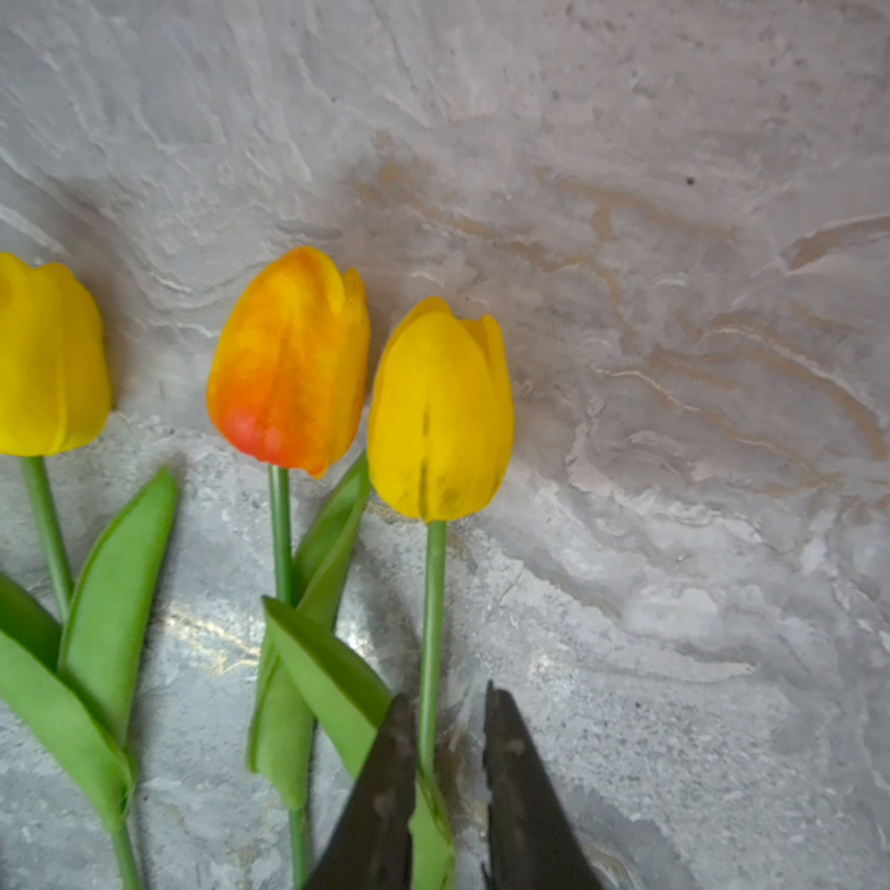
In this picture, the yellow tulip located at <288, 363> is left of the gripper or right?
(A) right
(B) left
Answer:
(B)
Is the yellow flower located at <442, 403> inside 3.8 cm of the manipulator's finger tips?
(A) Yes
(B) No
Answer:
(B)
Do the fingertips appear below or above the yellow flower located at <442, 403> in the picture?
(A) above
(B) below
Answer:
(B)
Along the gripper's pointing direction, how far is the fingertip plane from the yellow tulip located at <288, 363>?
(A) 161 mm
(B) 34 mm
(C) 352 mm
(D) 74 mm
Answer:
(B)
